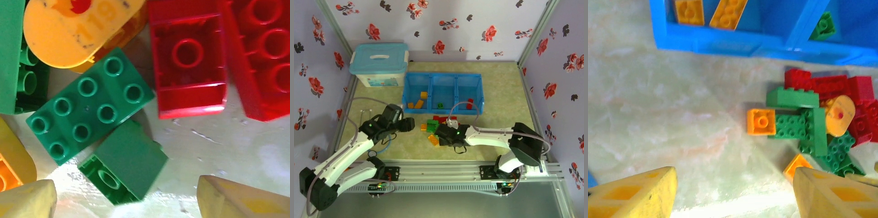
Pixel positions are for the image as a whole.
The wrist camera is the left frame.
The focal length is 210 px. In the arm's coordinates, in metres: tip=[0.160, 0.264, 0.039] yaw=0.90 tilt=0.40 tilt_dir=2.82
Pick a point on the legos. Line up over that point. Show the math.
Legos: at (91, 112)
Spot straight below the gripper: (127, 185)
Offset right in the picture ~ -0.018 m
Offset up in the picture ~ 0.034 m
Picture right, in the arm's axes = (cos(yaw), sin(yaw)) = (cos(0.90), sin(0.90)) = (0.622, 0.783)
Picture up, in the arm's axes = (-sin(yaw), cos(yaw)) = (-0.783, 0.622)
Move = offset right * picture right + offset up * picture up = -0.018 * (0.622, 0.783) + 0.034 * (-0.783, 0.622) = (-0.038, 0.007) m
Target = tip + move = (0.160, 0.264) + (-0.038, 0.007) = (0.122, 0.271) m
Distance to move = sqrt((-0.038)**2 + 0.007**2) = 0.039 m
Lined up to begin with (within 0.02 m)? 0.039 >= 0.02, so no
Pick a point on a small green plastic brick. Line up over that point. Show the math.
Small green plastic brick: at (124, 162)
Spot straight below the gripper: (127, 185)
Offset right in the picture ~ -0.002 m
Offset up in the picture ~ 0.010 m
Picture right, in the arm's axes = (cos(yaw), sin(yaw)) = (cos(0.90), sin(0.90)) = (0.622, 0.783)
Picture up, in the arm's axes = (-sin(yaw), cos(yaw)) = (-0.783, 0.622)
Move = offset right * picture right + offset up * picture up = -0.002 * (0.622, 0.783) + 0.010 * (-0.783, 0.622) = (-0.009, 0.005) m
Target = tip + move = (0.160, 0.264) + (-0.009, 0.005) = (0.151, 0.269) m
Distance to move = sqrt((-0.009)**2 + 0.005**2) = 0.010 m
Lined up to begin with (within 0.02 m)? 0.010 < 0.02, so yes
